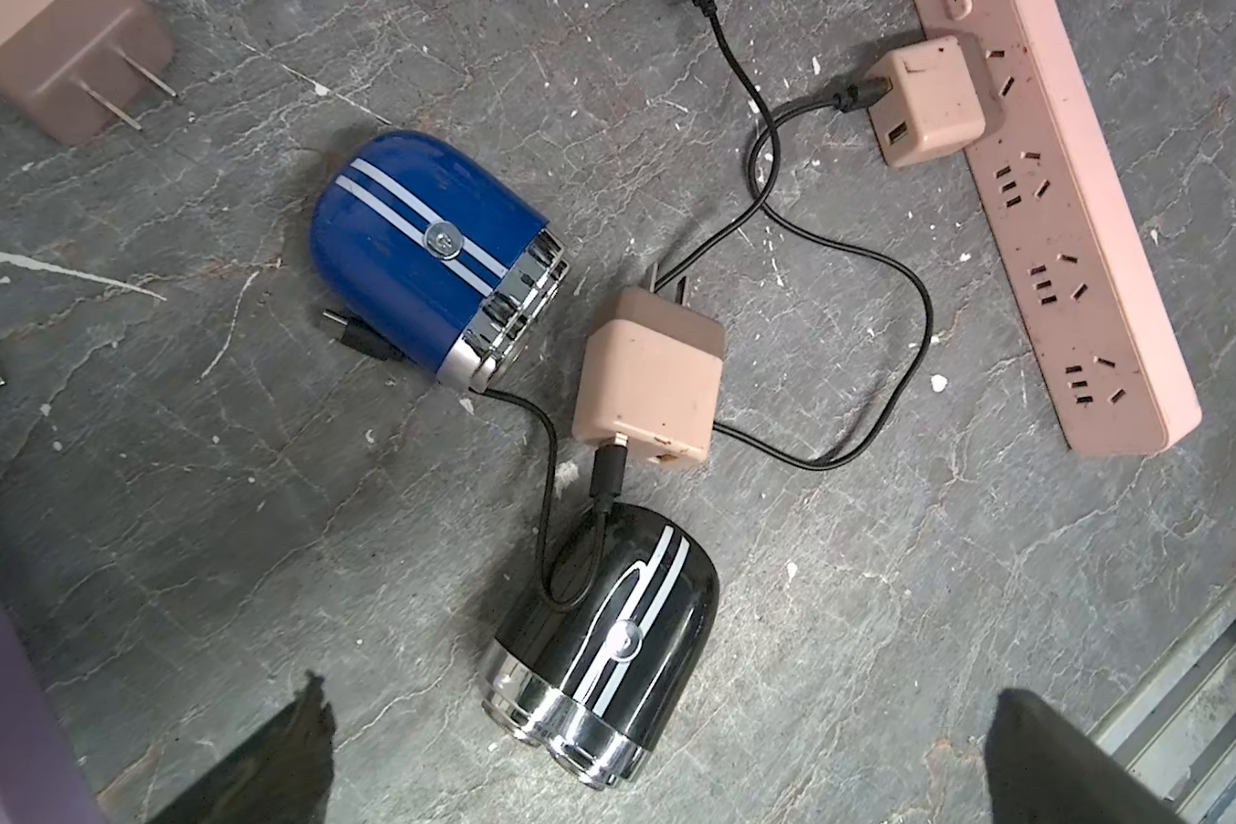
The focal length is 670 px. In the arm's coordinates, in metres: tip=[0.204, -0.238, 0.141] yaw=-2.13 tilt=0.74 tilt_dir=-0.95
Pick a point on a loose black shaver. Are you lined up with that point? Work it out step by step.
Loose black shaver: pixel (605, 641)
Spot straight below the gripper: (545, 629)
Gap right in the image ≈ 0.017 m
Gap up in the image ≈ -0.004 m
Image right, in the arm's axes = (cos(yaw), sin(yaw)) = (cos(-2.13), sin(-2.13)) = (-0.531, -0.848)
Image up, in the arm's axes = (-sin(yaw), cos(yaw)) = (0.848, -0.531)
Move = gap right · image right + gap up · image up = 0.017 · (-0.531, -0.848) + (-0.004) · (0.848, -0.531) = (-0.012, -0.012) m
Target = tip + move = (0.204, -0.238) + (-0.012, -0.012) = (0.192, -0.250) m
Length of the move = √((-0.012)² + (-0.012)²) = 0.017 m
Lined up (within 0.02 m)? 0.017 < 0.02, so yes
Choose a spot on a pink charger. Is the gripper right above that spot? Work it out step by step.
Pink charger: pixel (650, 392)
Spot straight below the gripper: (545, 629)
Gap right in the image ≈ 0.029 m
Gap up in the image ≈ 0.062 m
Image right, in the arm's axes = (cos(yaw), sin(yaw)) = (cos(-2.13), sin(-2.13)) = (-0.531, -0.848)
Image up, in the arm's axes = (-sin(yaw), cos(yaw)) = (0.848, -0.531)
Move = gap right · image right + gap up · image up = 0.029 · (-0.531, -0.848) + 0.062 · (0.848, -0.531) = (0.037, -0.058) m
Target = tip + move = (0.204, -0.238) + (0.037, -0.058) = (0.241, -0.296) m
Length of the move = √(0.037² + (-0.058)²) = 0.069 m
Lined up (within 0.02 m)? 0.069 ≥ 0.02, so no
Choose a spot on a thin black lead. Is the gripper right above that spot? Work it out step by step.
Thin black lead: pixel (735, 59)
Spot straight below the gripper: (545, 629)
Gap right in the image ≈ 0.073 m
Gap up in the image ≈ 0.193 m
Image right, in the arm's axes = (cos(yaw), sin(yaw)) = (cos(-2.13), sin(-2.13)) = (-0.531, -0.848)
Image up, in the arm's axes = (-sin(yaw), cos(yaw)) = (0.848, -0.531)
Move = gap right · image right + gap up · image up = 0.073 · (-0.531, -0.848) + 0.193 · (0.848, -0.531) = (0.125, -0.164) m
Target = tip + move = (0.204, -0.238) + (0.125, -0.164) = (0.329, -0.402) m
Length of the move = √(0.125² + (-0.164)²) = 0.206 m
Lined up (within 0.02 m)? 0.206 ≥ 0.02, so no
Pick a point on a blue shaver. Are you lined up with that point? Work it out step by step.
Blue shaver: pixel (431, 258)
Spot straight below the gripper: (545, 629)
Gap right in the image ≈ -0.036 m
Gap up in the image ≈ 0.095 m
Image right, in the arm's axes = (cos(yaw), sin(yaw)) = (cos(-2.13), sin(-2.13)) = (-0.531, -0.848)
Image up, in the arm's axes = (-sin(yaw), cos(yaw)) = (0.848, -0.531)
Move = gap right · image right + gap up · image up = -0.036 · (-0.531, -0.848) + 0.095 · (0.848, -0.531) = (0.100, -0.020) m
Target = tip + move = (0.204, -0.238) + (0.100, -0.020) = (0.304, -0.258) m
Length of the move = √(0.100² + (-0.020)²) = 0.102 m
Lined up (within 0.02 m)? 0.102 ≥ 0.02, so no
